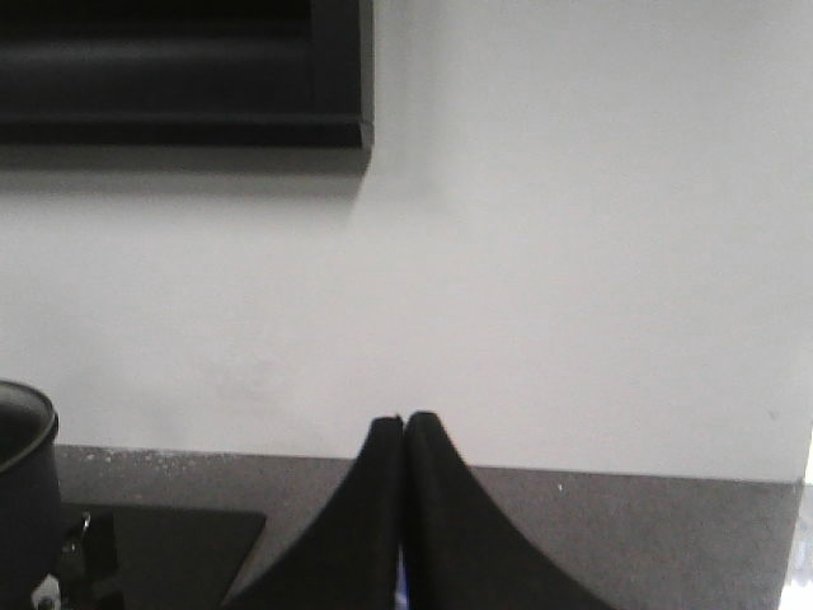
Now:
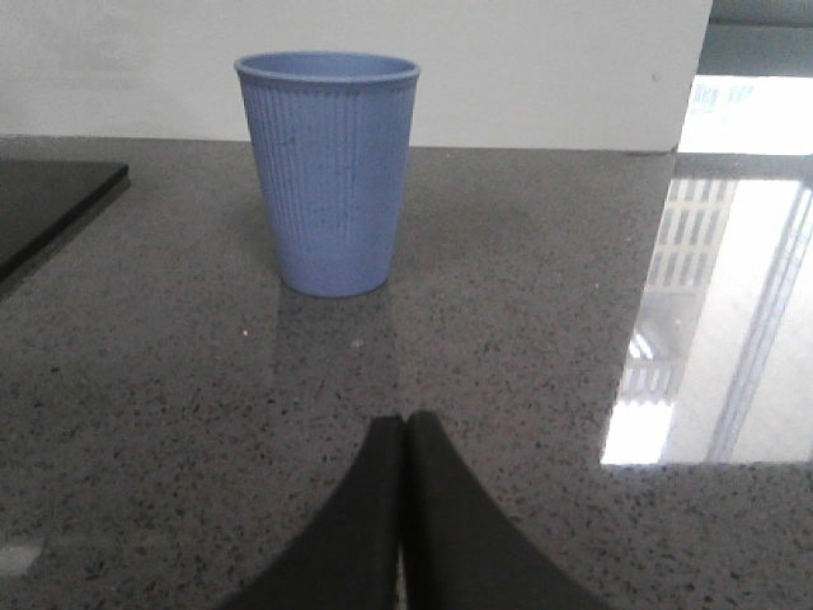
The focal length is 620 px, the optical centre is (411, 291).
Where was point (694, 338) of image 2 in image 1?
out of view
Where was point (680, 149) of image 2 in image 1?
[806, 482]
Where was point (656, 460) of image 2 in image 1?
out of view
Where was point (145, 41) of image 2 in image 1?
[288, 379]
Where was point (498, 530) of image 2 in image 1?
on the gripper
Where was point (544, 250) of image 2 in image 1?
out of view
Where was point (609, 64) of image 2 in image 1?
[721, 400]
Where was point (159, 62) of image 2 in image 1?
[298, 396]
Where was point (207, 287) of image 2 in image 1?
out of view
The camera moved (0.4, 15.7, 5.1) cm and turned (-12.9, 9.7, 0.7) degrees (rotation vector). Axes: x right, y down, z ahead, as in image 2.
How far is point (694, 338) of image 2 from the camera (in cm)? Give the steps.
Match in image 1: out of view, so can't triangulate
Depth by eye ≈ 28.8 cm
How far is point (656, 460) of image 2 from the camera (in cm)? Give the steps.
Match in image 1: out of view, so can't triangulate
Depth by eye ≈ 21.4 cm
